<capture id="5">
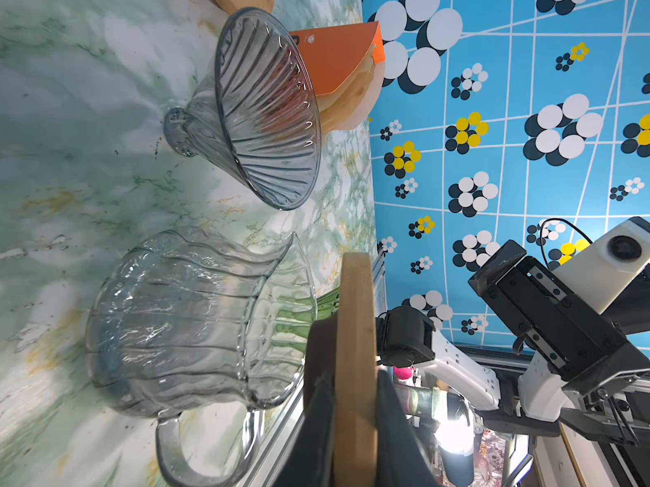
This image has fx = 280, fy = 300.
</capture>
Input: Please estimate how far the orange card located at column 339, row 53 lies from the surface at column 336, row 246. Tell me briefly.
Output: About 28.3 centimeters, straight-line.
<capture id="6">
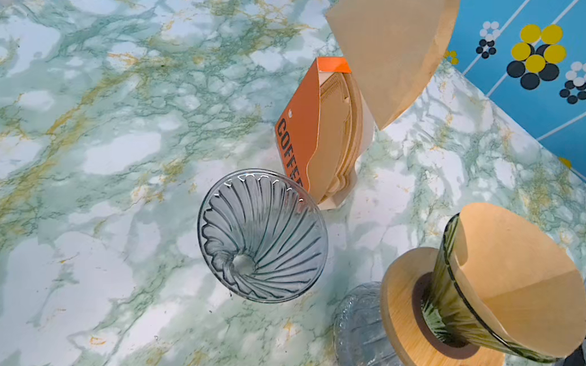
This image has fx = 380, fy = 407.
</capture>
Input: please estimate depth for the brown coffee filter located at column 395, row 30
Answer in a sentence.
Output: The depth is 26.4 centimeters.
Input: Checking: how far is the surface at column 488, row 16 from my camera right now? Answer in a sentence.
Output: That's 66.6 centimeters.
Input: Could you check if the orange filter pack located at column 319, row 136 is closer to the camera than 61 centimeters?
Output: Yep
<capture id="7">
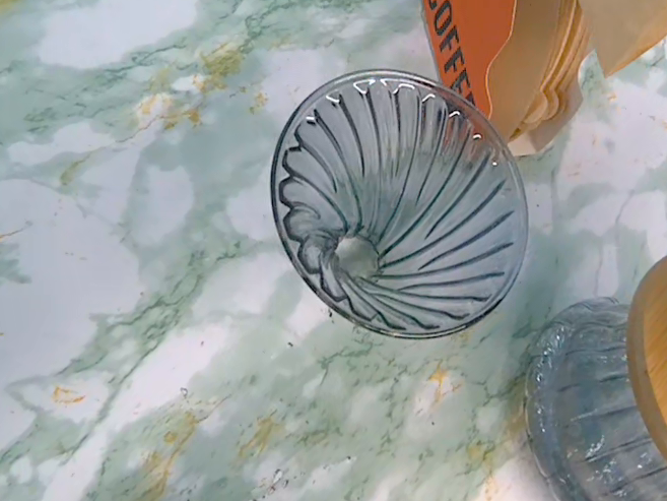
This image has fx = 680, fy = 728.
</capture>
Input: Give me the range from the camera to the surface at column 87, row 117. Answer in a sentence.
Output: The surface at column 87, row 117 sits about 34.2 centimeters away.
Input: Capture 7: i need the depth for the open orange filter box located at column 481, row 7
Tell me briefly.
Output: Close to 34.6 centimeters.
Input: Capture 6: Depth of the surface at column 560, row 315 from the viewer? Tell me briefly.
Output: Somewhere near 26.0 centimeters.
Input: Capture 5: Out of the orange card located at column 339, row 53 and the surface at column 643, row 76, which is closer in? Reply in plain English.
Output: The orange card located at column 339, row 53, by the look of it.
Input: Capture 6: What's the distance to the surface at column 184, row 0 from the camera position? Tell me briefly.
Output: Depth: 53.6 centimeters.
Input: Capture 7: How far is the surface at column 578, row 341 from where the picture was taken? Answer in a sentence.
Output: It's 32.0 centimeters away.
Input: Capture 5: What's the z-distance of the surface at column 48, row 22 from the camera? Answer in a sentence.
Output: The depth is 14.3 centimeters.
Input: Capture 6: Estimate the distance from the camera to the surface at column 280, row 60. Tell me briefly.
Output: 54.2 centimeters.
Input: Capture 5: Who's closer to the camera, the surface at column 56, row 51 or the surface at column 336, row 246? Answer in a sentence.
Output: The surface at column 56, row 51 is closest.
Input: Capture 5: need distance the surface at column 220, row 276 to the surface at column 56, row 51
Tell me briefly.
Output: Roughly 13.0 centimeters.
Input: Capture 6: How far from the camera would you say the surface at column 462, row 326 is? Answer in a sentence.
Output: It's roughly 26.4 centimeters from the lens.
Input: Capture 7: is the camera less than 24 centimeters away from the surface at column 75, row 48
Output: Nope
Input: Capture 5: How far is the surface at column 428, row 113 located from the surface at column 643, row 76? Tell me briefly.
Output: Just about 41.6 centimeters.
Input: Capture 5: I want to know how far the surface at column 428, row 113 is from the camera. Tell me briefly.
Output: 64.0 centimeters.
